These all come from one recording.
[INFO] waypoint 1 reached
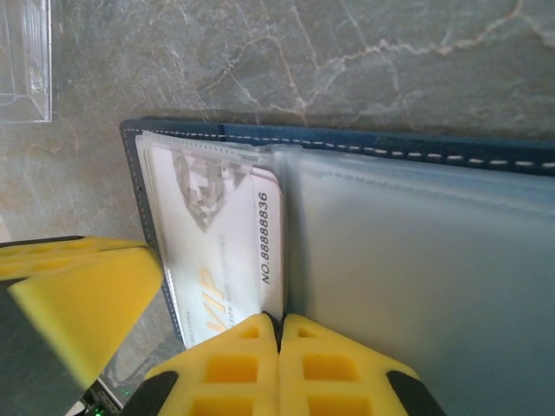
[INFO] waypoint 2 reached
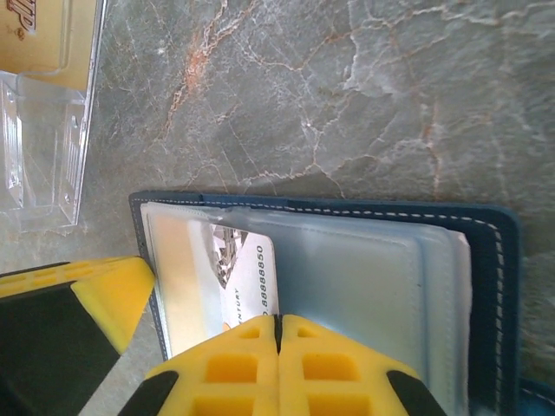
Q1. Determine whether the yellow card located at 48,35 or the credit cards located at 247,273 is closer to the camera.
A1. the credit cards

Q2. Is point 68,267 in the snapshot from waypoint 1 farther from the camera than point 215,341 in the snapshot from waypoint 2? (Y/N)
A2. Y

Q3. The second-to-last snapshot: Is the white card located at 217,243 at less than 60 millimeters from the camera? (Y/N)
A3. N

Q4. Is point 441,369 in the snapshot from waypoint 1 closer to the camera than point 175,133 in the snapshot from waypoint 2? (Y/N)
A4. Y

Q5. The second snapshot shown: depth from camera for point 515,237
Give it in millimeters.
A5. 71 millimeters

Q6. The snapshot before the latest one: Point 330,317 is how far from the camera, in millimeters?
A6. 83 millimeters

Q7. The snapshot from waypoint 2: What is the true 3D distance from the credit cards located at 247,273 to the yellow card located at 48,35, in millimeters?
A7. 142 millimeters

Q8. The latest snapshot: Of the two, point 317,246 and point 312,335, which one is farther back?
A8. point 317,246

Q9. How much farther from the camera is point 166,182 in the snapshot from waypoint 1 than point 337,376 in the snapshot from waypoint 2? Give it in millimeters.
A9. 40 millimeters

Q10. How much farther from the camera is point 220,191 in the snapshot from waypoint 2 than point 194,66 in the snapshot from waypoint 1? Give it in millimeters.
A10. 35 millimeters

